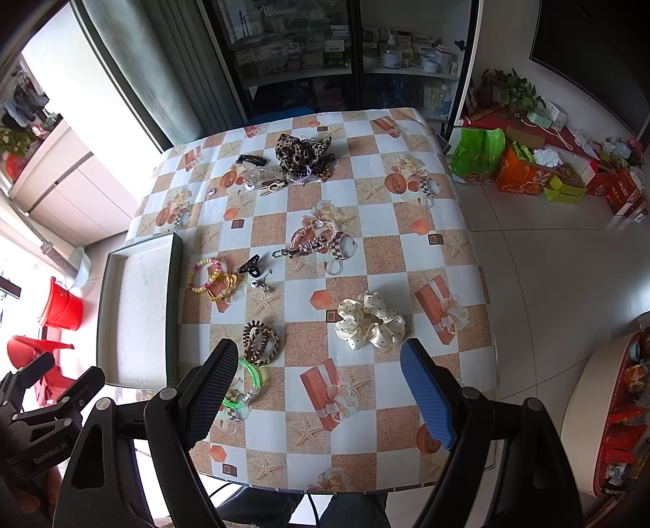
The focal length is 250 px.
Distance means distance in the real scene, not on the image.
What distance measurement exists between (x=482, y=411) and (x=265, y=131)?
672 millimetres

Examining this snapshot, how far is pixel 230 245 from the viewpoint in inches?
17.04

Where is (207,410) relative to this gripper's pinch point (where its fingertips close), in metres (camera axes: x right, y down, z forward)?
(-0.044, 0.015, -0.049)

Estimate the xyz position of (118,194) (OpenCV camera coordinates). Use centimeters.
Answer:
(-98.3, -40.5, 88.4)

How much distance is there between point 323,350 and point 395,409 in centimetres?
13.7

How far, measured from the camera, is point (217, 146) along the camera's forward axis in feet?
1.834

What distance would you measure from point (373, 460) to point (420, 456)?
68 millimetres

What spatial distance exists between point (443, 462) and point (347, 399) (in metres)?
0.185

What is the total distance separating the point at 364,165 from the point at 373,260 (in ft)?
0.698

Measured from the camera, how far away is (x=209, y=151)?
556 millimetres

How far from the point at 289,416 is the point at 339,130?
1.930 feet

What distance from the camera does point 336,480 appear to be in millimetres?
271

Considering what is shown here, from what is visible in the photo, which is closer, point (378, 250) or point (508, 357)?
point (378, 250)

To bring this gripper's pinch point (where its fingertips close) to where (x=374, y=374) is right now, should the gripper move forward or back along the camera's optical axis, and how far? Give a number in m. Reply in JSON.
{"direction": "forward", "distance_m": 0.197}

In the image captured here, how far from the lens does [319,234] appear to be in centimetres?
41.7

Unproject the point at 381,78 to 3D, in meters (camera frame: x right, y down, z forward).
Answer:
(0.245, -0.775, 0.725)

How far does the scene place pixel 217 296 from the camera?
399mm

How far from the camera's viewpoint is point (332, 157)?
1.549 ft

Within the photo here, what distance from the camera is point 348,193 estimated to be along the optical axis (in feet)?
1.449

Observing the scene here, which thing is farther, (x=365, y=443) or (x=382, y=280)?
(x=382, y=280)

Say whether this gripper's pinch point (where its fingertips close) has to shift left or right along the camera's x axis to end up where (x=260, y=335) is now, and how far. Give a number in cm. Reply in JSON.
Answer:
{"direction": "left", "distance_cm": 8.7}

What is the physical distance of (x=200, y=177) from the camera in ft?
1.704

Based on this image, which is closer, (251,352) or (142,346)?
(251,352)

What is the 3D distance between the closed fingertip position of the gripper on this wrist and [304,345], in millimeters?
234

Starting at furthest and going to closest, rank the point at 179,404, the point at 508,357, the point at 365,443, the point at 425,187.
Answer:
the point at 508,357
the point at 425,187
the point at 365,443
the point at 179,404

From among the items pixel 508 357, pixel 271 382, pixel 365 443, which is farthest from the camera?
pixel 508 357

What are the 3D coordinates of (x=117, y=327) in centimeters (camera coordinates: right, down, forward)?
(-42.1, 10.5, 39.2)
